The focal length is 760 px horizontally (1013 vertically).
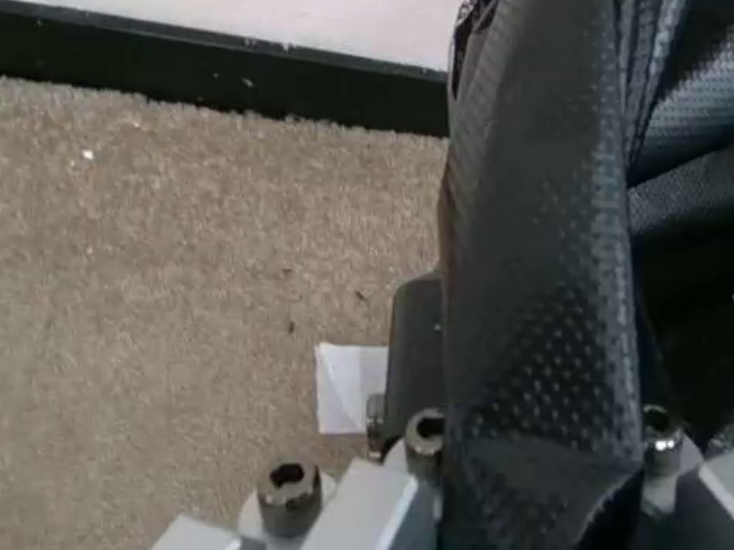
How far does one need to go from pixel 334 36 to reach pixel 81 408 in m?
0.265

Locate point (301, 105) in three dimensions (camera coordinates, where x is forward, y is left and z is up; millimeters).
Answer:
(619, 51, 104)

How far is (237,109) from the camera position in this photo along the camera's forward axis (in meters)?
0.617

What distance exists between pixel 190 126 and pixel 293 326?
15.1cm

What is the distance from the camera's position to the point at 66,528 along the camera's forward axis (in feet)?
1.517

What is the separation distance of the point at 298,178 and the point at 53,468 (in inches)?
9.13

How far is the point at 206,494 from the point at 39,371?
11.9cm

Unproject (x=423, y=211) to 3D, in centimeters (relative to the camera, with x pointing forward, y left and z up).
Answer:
(61.4, -4.7, 3.9)

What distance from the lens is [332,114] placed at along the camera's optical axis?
0.626m

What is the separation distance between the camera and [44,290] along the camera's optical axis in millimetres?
522

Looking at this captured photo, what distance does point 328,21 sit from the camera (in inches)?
22.56

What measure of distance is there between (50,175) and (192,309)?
0.418ft

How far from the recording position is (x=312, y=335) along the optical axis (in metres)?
0.550

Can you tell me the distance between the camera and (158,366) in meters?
0.516

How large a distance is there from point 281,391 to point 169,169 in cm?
15.9

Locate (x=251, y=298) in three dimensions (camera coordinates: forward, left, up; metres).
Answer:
(0.552, 0.080, -0.011)

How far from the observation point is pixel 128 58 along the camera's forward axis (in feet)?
1.901

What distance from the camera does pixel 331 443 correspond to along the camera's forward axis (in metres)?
0.516
